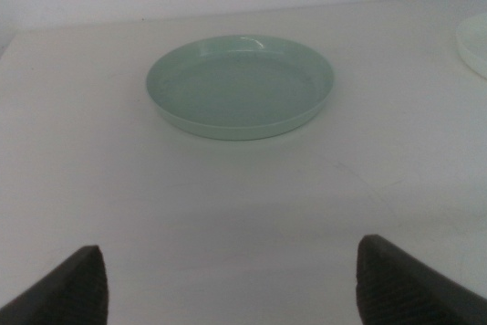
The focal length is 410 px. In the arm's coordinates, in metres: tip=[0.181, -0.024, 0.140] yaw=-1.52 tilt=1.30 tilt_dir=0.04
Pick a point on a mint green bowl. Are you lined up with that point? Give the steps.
Mint green bowl: pixel (241, 86)
Going straight down, the gripper lands: below the image
Error right in the image: about 0.019 m
Error up in the image: about 0.315 m
Image right, in the arm's axes = (cos(yaw), sin(yaw)) = (cos(-1.52), sin(-1.52)) = (0.051, -0.999)
Image up, in the arm's axes = (-sin(yaw), cos(yaw)) = (0.999, 0.051)
Move = error right * image right + error up * image up = 0.019 * (0.051, -0.999) + 0.315 * (0.999, 0.051) = (0.316, -0.003) m
New position = tip + move = (0.181, -0.024) + (0.316, -0.003) = (0.497, -0.027) m
Distance to move = sqrt(0.316^2 + (-0.003)^2) = 0.316 m
Lined up (within 0.02 m)? 0.316 >= 0.02, so no
